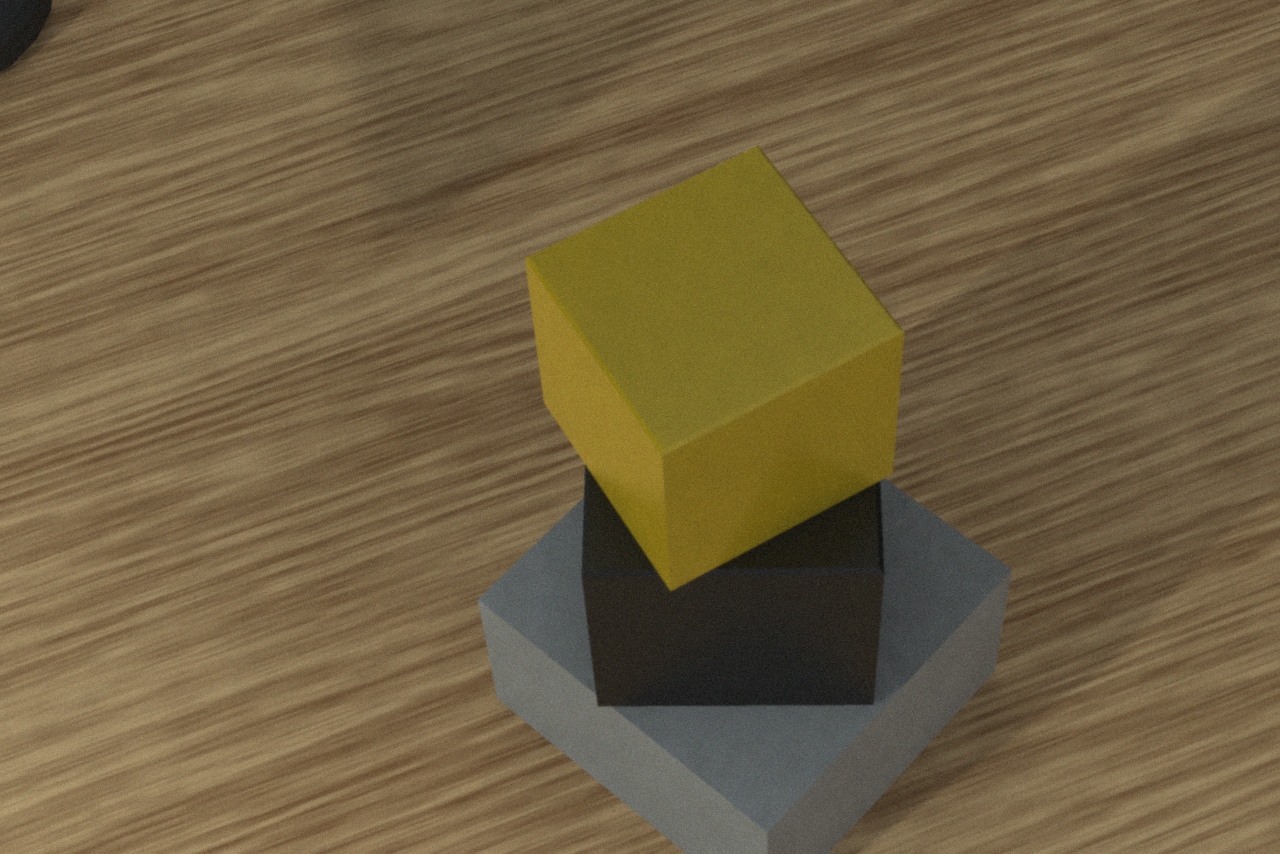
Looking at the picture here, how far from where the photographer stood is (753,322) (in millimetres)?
336

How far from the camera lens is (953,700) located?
42.5cm

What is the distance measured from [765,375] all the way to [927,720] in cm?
10.8

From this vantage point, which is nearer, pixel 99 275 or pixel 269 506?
pixel 269 506

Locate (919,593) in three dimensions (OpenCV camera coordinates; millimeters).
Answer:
(45, 27, 404)

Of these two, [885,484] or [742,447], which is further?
[885,484]

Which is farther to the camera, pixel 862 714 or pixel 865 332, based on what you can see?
pixel 862 714

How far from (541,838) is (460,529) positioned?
6.2 cm

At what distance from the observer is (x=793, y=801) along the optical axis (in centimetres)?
38.6

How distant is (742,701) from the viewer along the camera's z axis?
39.3 centimetres

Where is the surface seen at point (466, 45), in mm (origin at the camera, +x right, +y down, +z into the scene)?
(-35, -78, 517)

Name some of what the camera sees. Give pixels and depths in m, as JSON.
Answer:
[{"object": "cube", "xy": [716, 364], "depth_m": 0.333}]

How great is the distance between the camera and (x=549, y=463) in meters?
0.462

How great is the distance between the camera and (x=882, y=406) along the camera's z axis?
348 millimetres

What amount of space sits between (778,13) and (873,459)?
0.183 m

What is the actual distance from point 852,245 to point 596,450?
14.2cm

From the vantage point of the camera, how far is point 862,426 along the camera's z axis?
349 millimetres

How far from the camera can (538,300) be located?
0.348 meters
